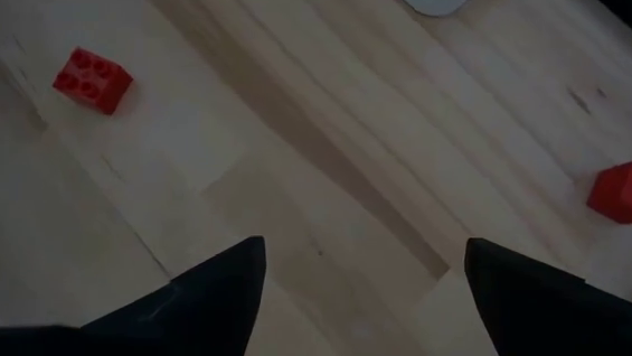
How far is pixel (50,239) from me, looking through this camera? About 24.3 cm.
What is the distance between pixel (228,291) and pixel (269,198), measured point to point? About 17.3 cm.
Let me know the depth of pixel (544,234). About 24.7 cm.
